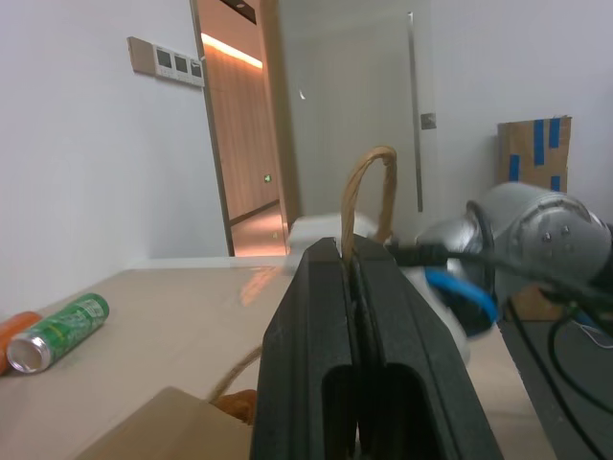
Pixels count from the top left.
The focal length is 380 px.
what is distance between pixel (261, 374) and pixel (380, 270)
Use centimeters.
3.0 cm

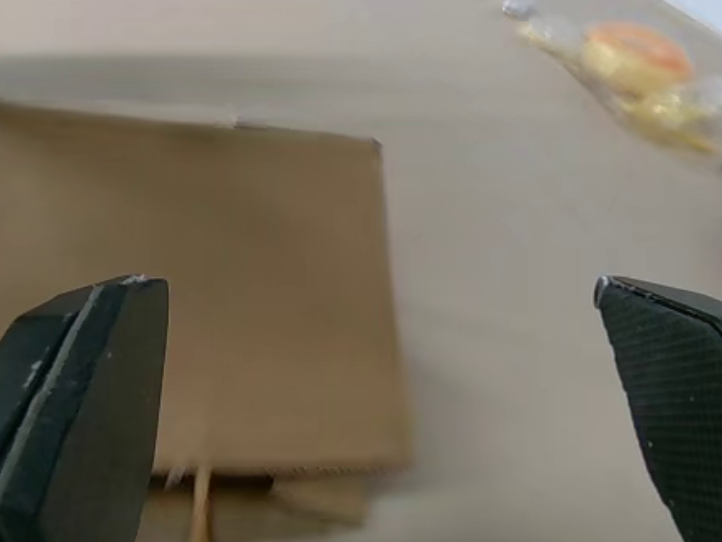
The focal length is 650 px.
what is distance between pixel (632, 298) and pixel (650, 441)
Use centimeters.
2.0 cm

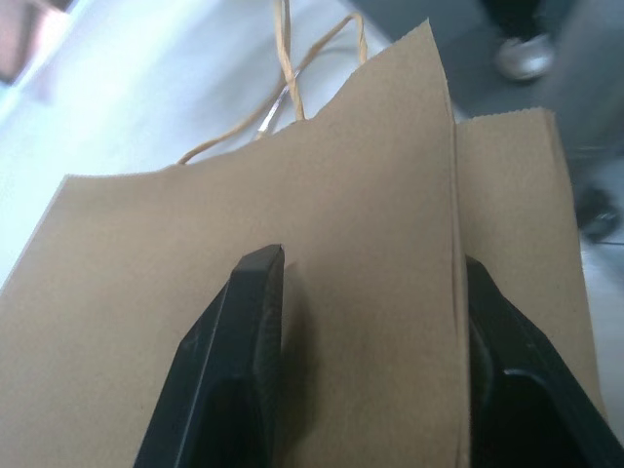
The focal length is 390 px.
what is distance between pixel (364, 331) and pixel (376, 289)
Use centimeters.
1.0 cm

